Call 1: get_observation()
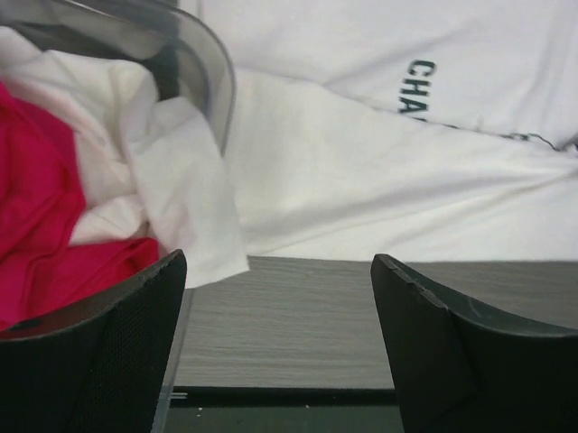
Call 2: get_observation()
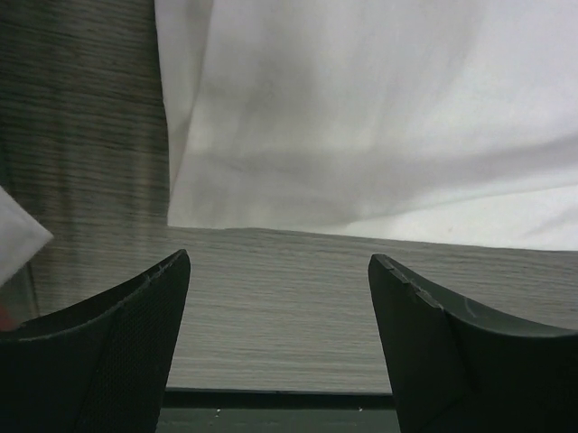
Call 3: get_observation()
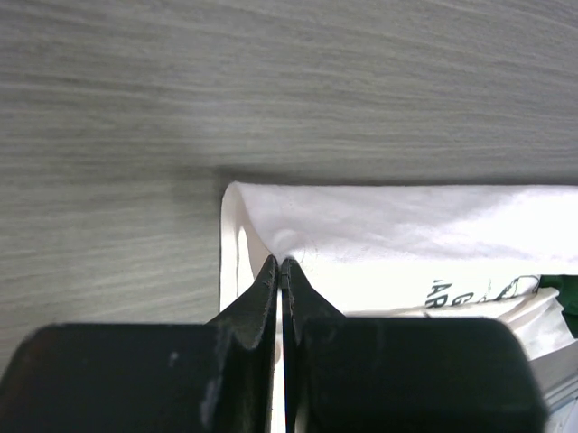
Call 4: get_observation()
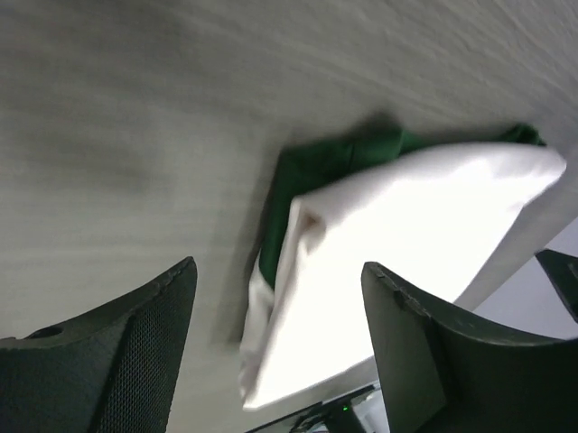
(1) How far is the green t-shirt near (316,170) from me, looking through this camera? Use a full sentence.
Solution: From the viewpoint of this photo, the green t-shirt near (316,170) is 18.9 cm away.
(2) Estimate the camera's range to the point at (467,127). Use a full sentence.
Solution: The camera sees the point at (467,127) at a depth of 25.2 cm.
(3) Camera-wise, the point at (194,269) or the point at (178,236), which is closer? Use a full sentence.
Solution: Between the point at (178,236) and the point at (194,269), the nearer to the camera turns out to be the point at (194,269).
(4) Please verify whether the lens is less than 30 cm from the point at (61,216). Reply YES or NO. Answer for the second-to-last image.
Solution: YES.
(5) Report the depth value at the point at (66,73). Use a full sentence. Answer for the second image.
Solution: The point at (66,73) appears at a camera distance of 13.4 cm.
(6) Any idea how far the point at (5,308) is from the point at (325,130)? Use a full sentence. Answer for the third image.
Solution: Between the point at (5,308) and the point at (325,130), the distance is 18.7 cm.
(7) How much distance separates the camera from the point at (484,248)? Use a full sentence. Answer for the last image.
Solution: Along the camera's viewing axis, the point at (484,248) is 32.6 cm out.
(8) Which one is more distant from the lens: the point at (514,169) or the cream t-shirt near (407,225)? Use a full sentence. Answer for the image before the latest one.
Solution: Depth comparison of the point at (514,169) and the cream t-shirt near (407,225): the farther is the point at (514,169).
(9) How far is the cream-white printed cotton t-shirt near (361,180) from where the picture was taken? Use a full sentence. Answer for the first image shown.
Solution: The cream-white printed cotton t-shirt near (361,180) has a depth from the camera of 32.7 cm.
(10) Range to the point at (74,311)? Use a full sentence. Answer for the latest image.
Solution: The point at (74,311) has a depth from the camera of 19.1 cm.
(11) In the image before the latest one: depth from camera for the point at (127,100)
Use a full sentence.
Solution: The distance between the lens and the point at (127,100) is 15.8 cm.
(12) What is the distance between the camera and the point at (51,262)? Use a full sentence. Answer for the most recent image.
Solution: The point at (51,262) appears at a camera distance of 16.3 cm.
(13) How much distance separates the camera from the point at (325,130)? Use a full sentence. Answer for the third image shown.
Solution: The distance from the camera to the point at (325,130) is 21.2 cm.
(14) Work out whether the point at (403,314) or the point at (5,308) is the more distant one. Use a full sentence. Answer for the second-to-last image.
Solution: Comparing the point at (5,308) and the point at (403,314), the more distant object is the point at (403,314).
